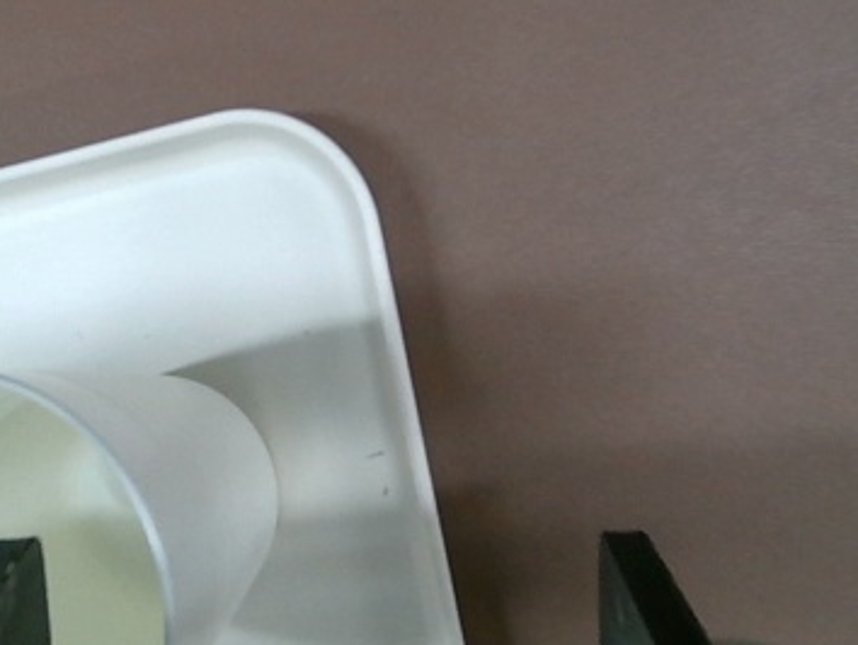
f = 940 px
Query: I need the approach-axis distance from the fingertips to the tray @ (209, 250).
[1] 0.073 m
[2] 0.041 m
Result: 1
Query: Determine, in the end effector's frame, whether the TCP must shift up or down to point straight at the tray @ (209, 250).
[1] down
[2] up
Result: 2
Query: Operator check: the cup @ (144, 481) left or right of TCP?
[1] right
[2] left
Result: 2
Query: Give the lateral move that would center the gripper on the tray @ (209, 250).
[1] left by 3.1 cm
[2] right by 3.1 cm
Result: 1
